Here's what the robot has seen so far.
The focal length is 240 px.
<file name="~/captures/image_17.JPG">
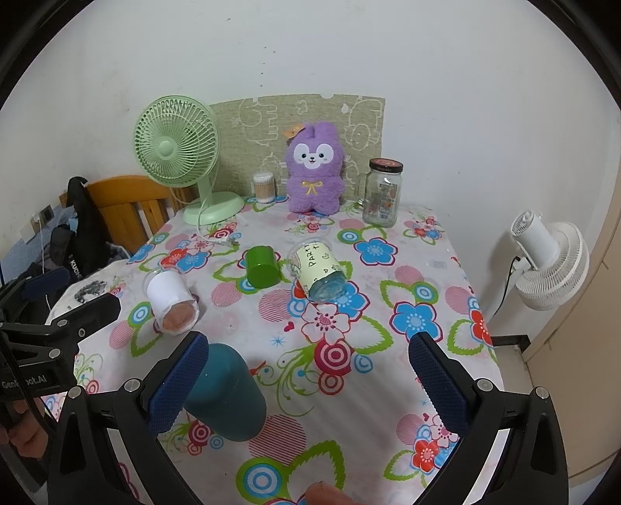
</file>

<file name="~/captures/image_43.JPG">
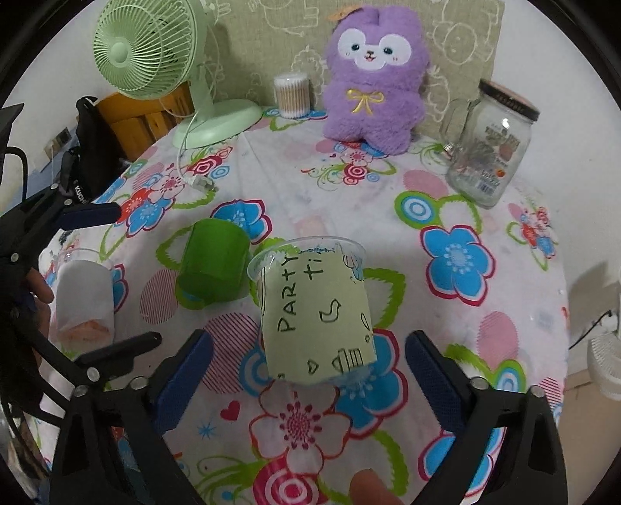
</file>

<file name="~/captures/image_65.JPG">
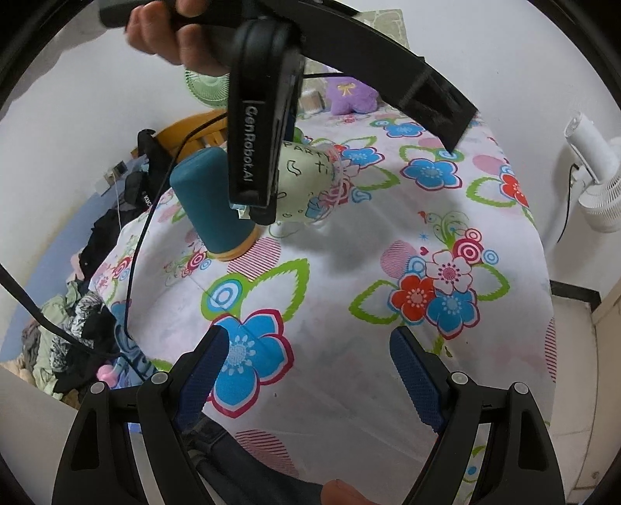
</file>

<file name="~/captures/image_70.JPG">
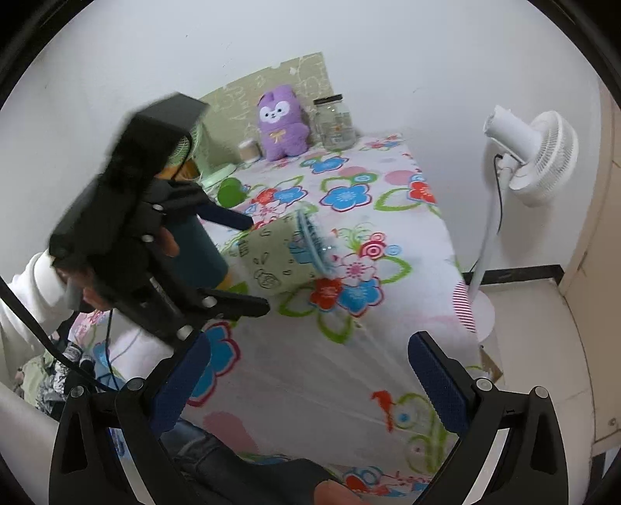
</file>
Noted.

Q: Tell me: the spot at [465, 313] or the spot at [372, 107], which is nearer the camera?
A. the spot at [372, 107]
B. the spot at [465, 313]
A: B
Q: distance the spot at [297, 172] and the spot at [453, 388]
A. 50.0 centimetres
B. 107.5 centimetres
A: A
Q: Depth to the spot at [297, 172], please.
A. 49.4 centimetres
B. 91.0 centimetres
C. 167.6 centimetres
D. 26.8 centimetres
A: A
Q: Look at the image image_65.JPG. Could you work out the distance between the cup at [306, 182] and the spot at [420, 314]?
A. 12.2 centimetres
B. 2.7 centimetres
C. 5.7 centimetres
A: A
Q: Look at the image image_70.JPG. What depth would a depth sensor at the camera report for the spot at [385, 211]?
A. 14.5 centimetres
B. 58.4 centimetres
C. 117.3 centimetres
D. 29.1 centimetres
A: D
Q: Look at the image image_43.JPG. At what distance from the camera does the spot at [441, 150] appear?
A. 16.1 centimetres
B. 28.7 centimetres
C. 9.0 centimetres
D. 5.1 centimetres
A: B
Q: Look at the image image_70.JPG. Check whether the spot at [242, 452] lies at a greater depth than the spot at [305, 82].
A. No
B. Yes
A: A
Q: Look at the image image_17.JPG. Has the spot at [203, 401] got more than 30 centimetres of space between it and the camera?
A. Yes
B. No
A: B
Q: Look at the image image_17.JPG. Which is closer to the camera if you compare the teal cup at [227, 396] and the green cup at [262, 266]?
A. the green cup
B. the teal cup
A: B
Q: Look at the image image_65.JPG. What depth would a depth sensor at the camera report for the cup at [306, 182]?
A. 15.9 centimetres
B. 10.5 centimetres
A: A
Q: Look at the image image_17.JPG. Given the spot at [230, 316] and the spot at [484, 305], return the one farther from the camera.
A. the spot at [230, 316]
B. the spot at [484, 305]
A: B
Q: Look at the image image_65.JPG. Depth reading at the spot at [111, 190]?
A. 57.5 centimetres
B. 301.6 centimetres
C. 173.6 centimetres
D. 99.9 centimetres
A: D
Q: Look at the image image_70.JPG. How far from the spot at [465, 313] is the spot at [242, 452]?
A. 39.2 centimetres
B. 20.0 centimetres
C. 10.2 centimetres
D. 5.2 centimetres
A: B
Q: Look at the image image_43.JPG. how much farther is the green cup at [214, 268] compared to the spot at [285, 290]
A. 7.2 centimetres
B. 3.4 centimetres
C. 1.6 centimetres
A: B
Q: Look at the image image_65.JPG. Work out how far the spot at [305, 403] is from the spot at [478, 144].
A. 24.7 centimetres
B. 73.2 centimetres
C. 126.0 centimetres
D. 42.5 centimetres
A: D
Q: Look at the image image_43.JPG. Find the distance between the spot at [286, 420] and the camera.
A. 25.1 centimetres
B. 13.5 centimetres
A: B
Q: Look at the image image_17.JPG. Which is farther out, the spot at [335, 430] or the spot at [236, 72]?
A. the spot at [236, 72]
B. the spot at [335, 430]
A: A
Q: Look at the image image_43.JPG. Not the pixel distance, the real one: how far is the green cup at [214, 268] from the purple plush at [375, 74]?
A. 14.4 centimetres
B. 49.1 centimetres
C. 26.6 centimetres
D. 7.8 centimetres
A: C
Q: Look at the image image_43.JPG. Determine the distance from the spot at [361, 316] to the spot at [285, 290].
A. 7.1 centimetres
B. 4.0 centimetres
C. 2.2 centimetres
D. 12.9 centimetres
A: B
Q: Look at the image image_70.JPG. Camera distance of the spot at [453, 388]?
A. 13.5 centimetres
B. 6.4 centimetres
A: B
